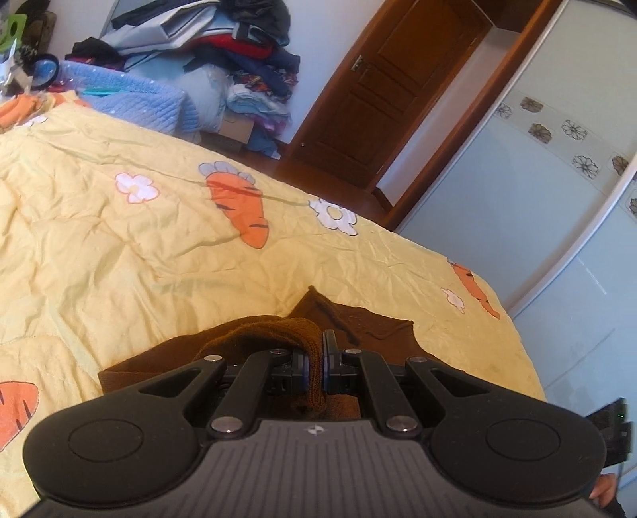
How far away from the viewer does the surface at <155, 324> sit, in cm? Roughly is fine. 21 centimeters.
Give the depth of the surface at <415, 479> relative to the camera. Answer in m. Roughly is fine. 0.04 meters.
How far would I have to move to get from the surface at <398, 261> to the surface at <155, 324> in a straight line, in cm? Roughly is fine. 43 centimeters.
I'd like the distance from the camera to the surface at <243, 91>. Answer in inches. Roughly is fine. 57 inches.
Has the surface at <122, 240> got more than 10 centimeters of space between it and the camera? Yes.
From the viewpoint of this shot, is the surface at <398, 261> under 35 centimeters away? No.
